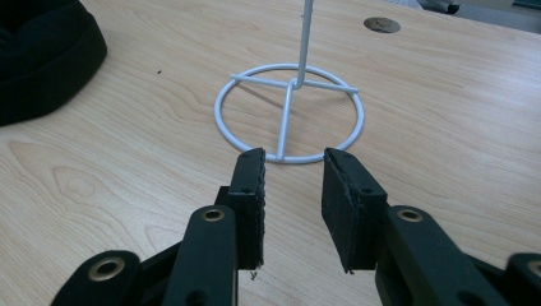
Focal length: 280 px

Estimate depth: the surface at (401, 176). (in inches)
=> 8.1 inches.
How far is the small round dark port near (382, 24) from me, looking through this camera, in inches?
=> 14.6 inches.
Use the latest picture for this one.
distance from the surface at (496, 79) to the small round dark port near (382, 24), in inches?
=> 6.0 inches.
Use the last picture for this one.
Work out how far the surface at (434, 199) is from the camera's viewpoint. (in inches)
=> 7.6 inches.
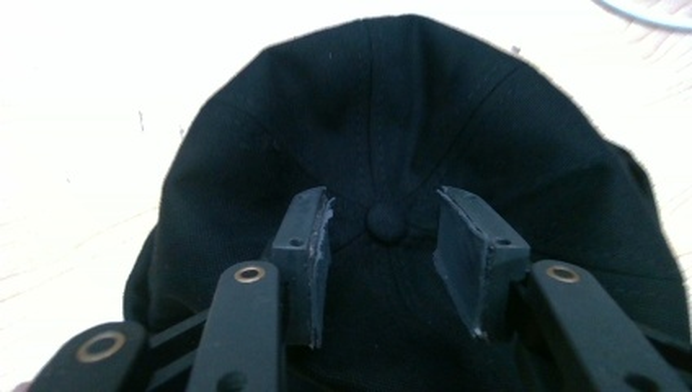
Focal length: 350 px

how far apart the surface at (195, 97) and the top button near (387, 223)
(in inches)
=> 5.6 inches.
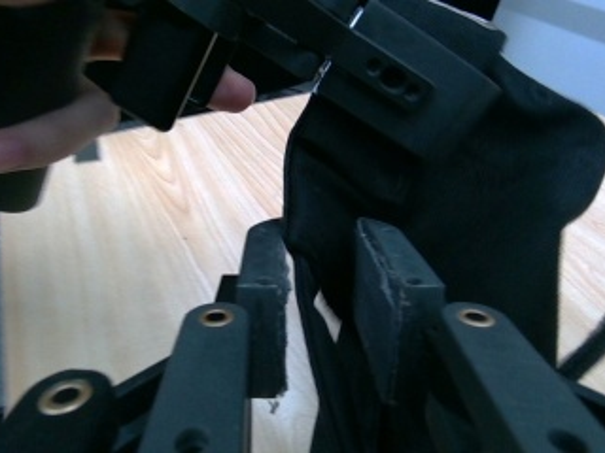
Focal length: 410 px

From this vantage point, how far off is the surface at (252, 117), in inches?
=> 16.5 inches.
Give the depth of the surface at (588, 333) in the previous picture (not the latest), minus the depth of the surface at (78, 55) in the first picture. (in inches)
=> -8.6 inches.
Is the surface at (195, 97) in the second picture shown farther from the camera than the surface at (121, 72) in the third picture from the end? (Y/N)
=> N.
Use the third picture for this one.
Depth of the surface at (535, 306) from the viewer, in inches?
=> 4.8 inches.
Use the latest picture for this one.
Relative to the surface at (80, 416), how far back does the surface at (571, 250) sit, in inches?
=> 10.0 inches.
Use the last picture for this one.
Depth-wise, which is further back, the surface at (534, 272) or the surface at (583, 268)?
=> The surface at (583, 268).
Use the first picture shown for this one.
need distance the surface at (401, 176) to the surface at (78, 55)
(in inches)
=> 12.3 inches.
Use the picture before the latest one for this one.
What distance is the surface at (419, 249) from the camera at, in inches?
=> 5.4 inches.
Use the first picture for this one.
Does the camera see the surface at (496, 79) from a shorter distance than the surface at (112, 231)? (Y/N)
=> N.
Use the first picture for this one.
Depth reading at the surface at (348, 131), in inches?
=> 9.3 inches.
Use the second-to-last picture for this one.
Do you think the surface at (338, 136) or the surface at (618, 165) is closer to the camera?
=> The surface at (618, 165).
